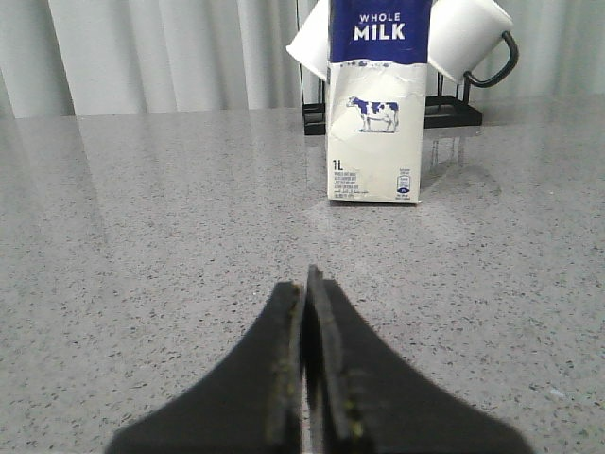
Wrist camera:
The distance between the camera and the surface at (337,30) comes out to 33.6 centimeters.
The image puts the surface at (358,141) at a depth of 35.6 centimeters.
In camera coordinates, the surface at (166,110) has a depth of 78.2 centimeters.
